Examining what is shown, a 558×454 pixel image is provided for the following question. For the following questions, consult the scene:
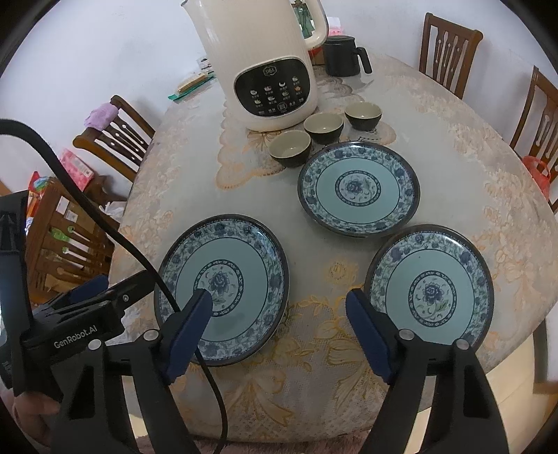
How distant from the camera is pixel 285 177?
0.954 feet

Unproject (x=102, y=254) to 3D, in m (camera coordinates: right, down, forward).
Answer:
(-0.608, 0.070, 0.551)

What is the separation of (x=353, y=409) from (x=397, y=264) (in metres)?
0.15

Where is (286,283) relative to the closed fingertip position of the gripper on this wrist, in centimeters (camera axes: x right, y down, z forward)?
(0.6, 1.0, 7.0)

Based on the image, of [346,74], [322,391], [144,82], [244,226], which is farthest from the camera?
[144,82]

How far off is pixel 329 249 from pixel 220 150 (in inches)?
10.97

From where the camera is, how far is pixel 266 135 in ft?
1.16

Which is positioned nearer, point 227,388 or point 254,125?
point 227,388

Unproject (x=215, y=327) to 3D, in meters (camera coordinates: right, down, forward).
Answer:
(-0.069, 0.100, 0.210)

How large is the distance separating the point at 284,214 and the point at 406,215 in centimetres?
14.3

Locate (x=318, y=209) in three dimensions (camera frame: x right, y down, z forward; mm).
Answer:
(45, -28, 242)

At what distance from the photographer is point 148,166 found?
45.0 centimetres

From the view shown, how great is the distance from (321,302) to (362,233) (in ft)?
0.27

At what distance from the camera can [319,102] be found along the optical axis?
0.37 metres

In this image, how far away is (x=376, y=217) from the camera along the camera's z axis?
0.721 ft

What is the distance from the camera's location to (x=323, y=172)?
268mm

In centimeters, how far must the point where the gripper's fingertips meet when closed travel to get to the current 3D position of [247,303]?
9.9

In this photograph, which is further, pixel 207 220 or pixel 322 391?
pixel 207 220

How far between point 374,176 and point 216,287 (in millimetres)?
235

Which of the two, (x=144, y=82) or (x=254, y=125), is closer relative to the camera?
(x=254, y=125)

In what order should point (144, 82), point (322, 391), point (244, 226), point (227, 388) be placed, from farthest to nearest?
point (144, 82) → point (244, 226) → point (227, 388) → point (322, 391)

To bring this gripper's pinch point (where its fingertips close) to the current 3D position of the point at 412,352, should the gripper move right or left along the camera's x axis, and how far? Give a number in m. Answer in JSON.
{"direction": "right", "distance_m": 0.048}

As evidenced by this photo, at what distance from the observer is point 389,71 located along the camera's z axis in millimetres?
394

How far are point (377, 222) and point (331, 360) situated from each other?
0.15m

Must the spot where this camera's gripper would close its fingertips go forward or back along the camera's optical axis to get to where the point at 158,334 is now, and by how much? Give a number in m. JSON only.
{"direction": "back", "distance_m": 0.059}

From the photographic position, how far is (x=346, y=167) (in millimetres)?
264

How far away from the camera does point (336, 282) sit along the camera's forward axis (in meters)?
0.21
